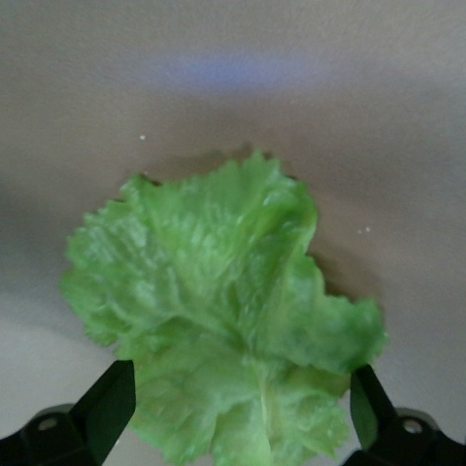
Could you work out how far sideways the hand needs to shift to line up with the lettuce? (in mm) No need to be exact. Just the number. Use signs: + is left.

15

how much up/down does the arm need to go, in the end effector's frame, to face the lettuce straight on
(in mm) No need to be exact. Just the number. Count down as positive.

-51

